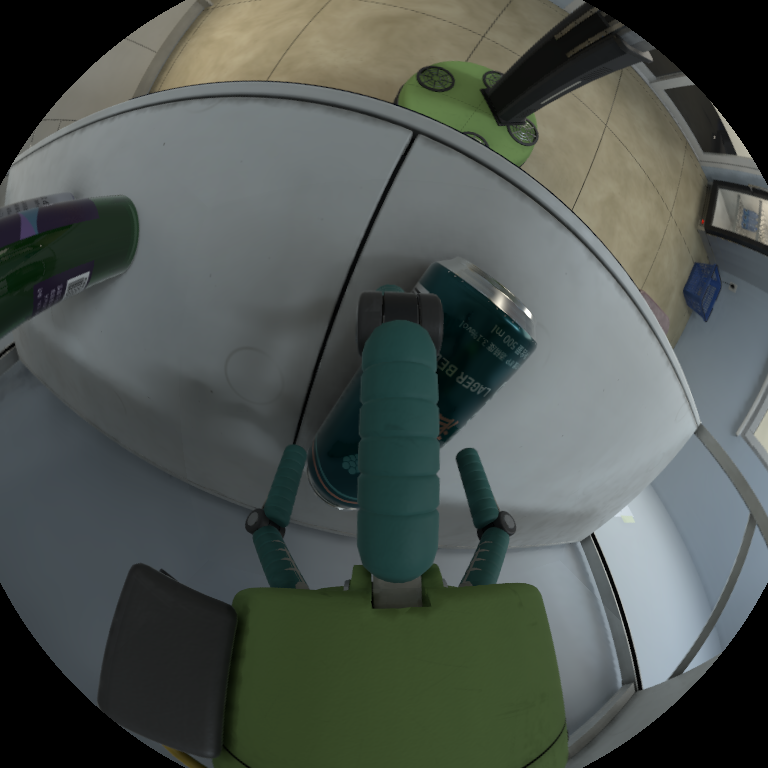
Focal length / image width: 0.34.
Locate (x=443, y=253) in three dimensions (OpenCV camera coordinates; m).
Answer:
(0.034, -0.074, 0.133)

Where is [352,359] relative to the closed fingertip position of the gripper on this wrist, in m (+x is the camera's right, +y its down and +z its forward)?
(-0.021, -0.032, 0.040)

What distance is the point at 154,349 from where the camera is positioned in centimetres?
15.9

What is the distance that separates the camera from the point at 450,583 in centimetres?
32.4

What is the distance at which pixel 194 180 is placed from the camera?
0.097 meters

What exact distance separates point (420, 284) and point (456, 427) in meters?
0.069

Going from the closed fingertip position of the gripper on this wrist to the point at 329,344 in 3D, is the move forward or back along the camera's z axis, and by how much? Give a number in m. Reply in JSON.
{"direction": "forward", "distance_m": 0.034}

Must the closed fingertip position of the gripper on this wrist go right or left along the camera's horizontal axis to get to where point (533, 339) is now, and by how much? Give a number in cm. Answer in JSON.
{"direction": "right", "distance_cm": 6.3}

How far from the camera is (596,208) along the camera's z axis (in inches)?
32.14

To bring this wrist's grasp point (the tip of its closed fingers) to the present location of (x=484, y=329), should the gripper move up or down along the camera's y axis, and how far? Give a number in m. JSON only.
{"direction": "up", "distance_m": 0.036}

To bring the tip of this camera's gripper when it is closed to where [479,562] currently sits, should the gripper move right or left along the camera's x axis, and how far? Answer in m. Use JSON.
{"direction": "right", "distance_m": 0.038}

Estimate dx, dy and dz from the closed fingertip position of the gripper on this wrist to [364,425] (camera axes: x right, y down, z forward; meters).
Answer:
(-0.003, -0.009, -0.089)

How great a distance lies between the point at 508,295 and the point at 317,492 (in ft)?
0.534

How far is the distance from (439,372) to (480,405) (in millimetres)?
30

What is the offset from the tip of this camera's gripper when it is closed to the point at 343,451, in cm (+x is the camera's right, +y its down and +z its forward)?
(-2.2, 2.0, 0.5)

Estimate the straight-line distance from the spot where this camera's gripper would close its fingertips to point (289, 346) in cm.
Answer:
8.2

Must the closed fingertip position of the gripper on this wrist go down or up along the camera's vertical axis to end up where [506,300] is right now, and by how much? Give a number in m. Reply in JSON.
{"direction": "up", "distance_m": 0.048}

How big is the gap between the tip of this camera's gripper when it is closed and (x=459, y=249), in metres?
0.103

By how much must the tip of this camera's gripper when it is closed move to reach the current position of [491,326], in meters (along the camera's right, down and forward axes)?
(0.040, -0.037, -0.039)

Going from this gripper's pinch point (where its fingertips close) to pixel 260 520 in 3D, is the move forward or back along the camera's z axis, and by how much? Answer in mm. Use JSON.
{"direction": "back", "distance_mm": 33}
